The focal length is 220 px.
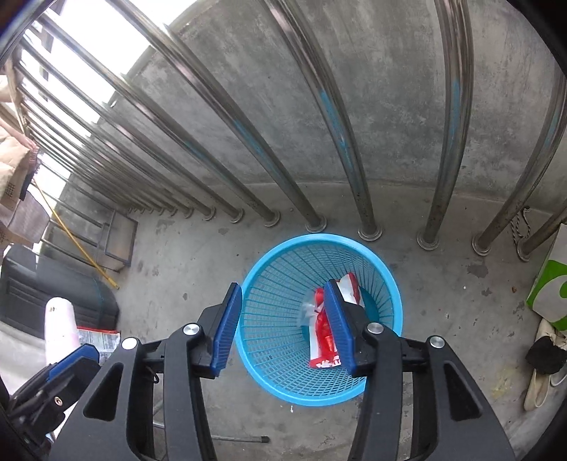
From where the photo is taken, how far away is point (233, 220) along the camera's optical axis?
2.347ft

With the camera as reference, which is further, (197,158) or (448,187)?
(197,158)

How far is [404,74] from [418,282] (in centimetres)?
39.6

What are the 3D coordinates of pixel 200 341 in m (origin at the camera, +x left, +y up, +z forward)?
(0.029, -0.038, 0.068)

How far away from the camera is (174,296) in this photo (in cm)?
72.9

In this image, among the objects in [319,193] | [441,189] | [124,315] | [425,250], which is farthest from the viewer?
[124,315]

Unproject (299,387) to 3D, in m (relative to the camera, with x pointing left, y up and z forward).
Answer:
(-0.027, -0.224, 0.261)

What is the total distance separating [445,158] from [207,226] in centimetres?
75.2

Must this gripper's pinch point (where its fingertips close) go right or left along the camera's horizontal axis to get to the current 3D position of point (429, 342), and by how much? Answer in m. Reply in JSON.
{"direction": "right", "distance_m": 0.053}

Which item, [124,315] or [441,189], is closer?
[441,189]

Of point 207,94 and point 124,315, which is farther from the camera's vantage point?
point 124,315

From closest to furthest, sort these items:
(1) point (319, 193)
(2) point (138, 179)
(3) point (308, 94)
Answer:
(3) point (308, 94)
(1) point (319, 193)
(2) point (138, 179)

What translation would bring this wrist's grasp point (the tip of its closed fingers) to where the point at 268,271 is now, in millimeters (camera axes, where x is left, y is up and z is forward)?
(22, -23, 219)

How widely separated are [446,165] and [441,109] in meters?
0.133

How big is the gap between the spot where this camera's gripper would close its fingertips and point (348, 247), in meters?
0.164

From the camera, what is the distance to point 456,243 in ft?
1.215

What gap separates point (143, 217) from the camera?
1147mm

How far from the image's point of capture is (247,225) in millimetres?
680

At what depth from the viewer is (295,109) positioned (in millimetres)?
389

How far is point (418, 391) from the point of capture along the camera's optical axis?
4.9 cm

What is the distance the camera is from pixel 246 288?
0.331 m

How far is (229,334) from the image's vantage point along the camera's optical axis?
8.0 centimetres

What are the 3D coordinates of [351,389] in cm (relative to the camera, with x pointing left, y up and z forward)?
(-8.6, -19.0, 20.7)

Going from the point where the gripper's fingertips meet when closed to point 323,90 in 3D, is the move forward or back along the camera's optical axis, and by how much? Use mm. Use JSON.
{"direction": "forward", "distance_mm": 68}

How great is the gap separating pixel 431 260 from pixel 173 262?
87.2cm

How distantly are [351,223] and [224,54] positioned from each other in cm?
46.7

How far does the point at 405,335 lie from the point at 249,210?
0.572m
